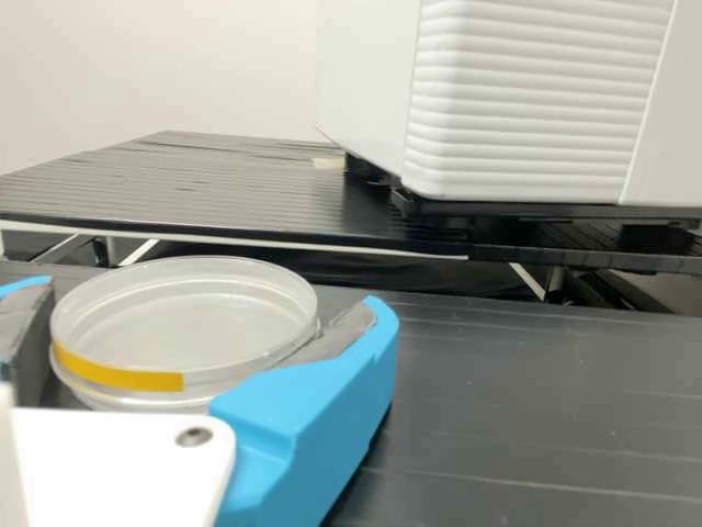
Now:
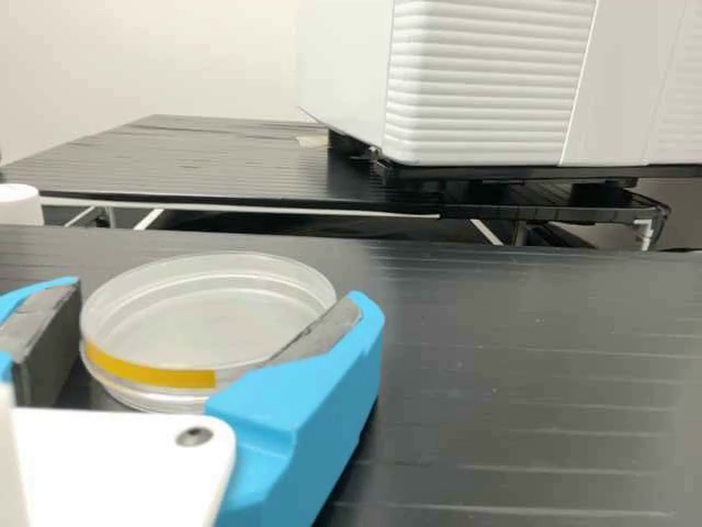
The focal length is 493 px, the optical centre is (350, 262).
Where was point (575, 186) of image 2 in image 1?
[627, 226]
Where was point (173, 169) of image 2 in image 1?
[168, 192]
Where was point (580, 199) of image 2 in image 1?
[637, 242]
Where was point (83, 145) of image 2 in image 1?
[79, 162]
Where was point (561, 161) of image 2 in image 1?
[621, 200]
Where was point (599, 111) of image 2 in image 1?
[669, 140]
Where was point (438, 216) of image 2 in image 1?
[466, 258]
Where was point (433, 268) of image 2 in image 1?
[460, 337]
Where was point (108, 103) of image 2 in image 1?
[122, 118]
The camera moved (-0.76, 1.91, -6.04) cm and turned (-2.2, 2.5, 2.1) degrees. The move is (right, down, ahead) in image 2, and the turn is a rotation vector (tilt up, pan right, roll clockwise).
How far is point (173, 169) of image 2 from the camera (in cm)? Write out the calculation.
In image 1: (168, 192)
Lens distortion: small
With the camera's turn undone = (168, 192) rotated by (2.2, -2.5, -2.1) degrees = (139, 178)
Shift in x = 139 - 173 = -34 px
Pixels from centre = 139 - 350 = -211 px
Depth = (focal length * move right - pixels from centre * move ahead) / shift = (493 * (-0.76) - (-211) * (-6.04)) / (-34) = (-374.68 - 1274.44) / (-34) = -1649.12 / (-34) = 48.5 cm
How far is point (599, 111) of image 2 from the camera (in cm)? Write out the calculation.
In image 1: (669, 140)
Lens distortion: small
With the camera's turn undone = (669, 140) rotated by (2.2, -2.5, -2.1) degrees = (638, 112)
Shift in x = 638 - 599 = 39 px
Pixels from centre = 638 - 350 = 288 px
Depth = (focal length * move right - pixels from centre * move ahead) / shift = (493 * (-0.76) - 288 * (-6.04)) / 39 = (-374.68 - (-1739.52)) / 39 = 1364.84 / 39 = 35.0 cm
